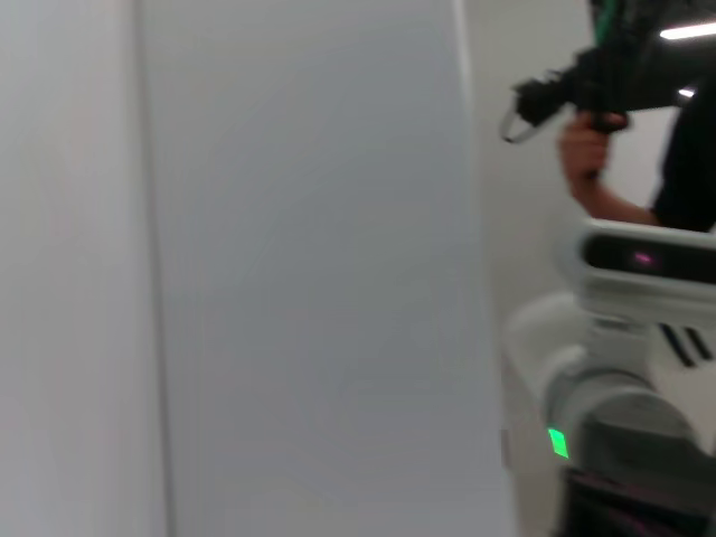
Find the distance between point x=110, y=128 and the camera.
=> Looking through the camera, point x=110, y=128 is about 30.4 in away.
Tell me how far it is between point x=486, y=288 and point x=110, y=128.
=> Measured point to point, point x=486, y=288 and point x=110, y=128 are 17.9 in apart.
Which has more distance from the camera: point x=486, y=288 or point x=31, y=298?
=> From the camera's viewpoint, the farther of point x=31, y=298 and point x=486, y=288 is point x=486, y=288.
For point x=26, y=448 and point x=162, y=195, which is farther from the camera?
=> In terms of distance to the camera, between point x=26, y=448 and point x=162, y=195 the larger belongs to point x=162, y=195.
How far into the scene is point x=350, y=339, counting from the camera?
=> From the lens, point x=350, y=339 is about 30.5 in away.
Give me the range from the camera to point x=591, y=166.
=> In this image, the depth of point x=591, y=166 is roughly 34.9 in.
how far point x=31, y=298 from point x=350, y=339
=> The direct distance between point x=31, y=298 and point x=350, y=339 works out to 13.0 in.
